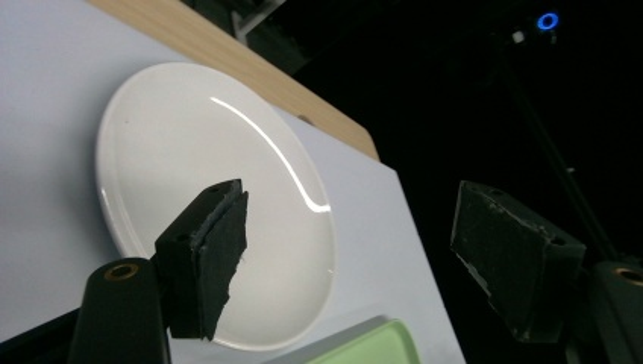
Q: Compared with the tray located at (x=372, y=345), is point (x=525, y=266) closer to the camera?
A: Yes
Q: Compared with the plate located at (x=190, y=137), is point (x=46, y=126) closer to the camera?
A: Yes
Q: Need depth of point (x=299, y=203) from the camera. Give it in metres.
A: 0.303 metres
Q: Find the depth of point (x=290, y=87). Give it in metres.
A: 0.456 metres
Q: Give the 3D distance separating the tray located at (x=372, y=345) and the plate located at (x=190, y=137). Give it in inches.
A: 9.8 inches
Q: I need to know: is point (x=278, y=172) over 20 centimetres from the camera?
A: Yes
